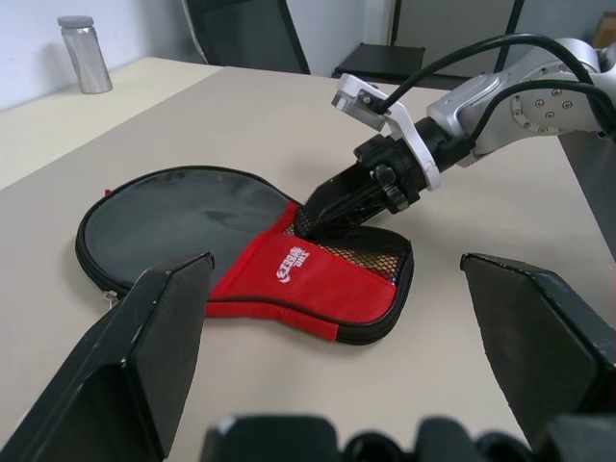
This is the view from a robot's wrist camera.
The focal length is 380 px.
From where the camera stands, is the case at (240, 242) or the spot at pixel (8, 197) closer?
the case at (240, 242)
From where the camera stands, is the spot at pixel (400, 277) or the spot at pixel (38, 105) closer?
the spot at pixel (400, 277)
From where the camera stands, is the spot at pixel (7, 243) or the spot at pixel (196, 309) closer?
the spot at pixel (196, 309)
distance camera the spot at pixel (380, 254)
11.6 inches
